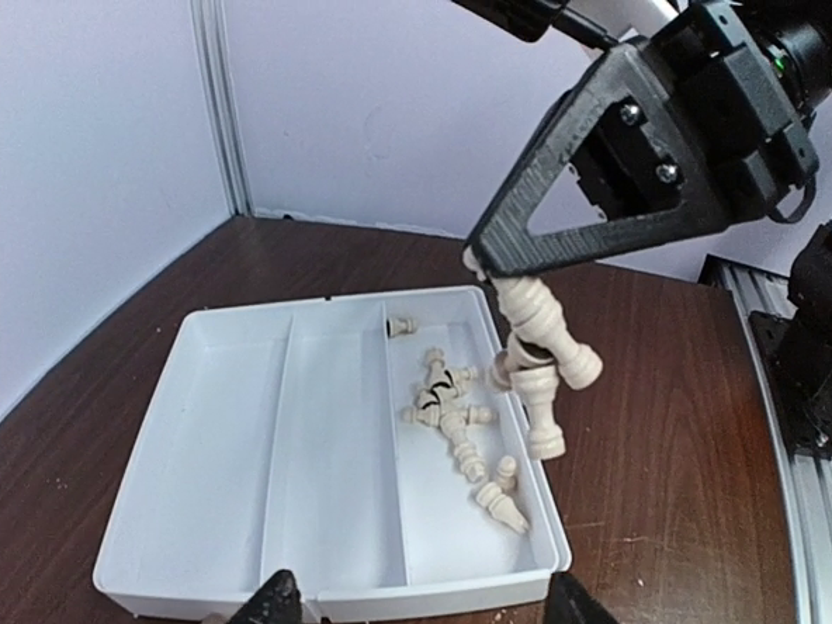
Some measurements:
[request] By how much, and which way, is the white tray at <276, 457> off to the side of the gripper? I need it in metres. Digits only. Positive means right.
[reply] -0.103
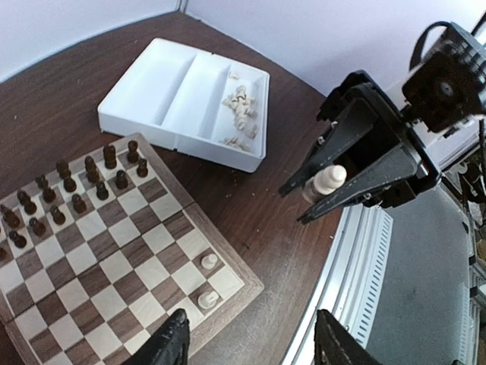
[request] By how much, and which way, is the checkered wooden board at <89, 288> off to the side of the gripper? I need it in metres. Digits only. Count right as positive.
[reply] -0.175
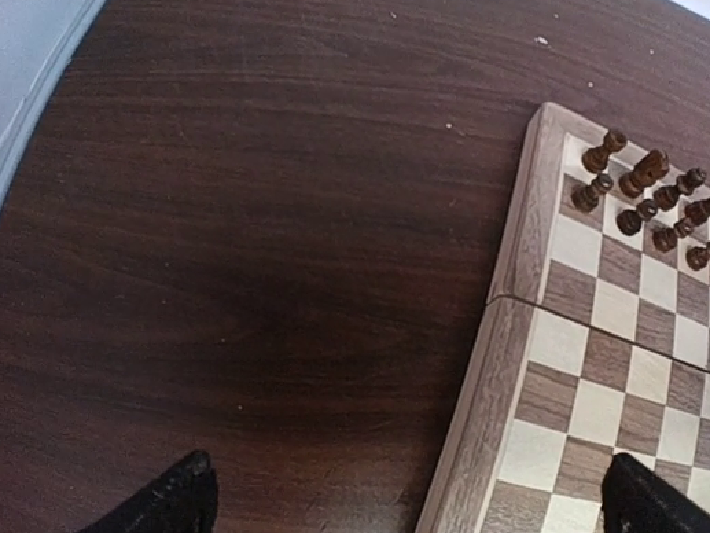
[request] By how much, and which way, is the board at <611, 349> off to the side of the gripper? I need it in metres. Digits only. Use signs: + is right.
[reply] +0.107
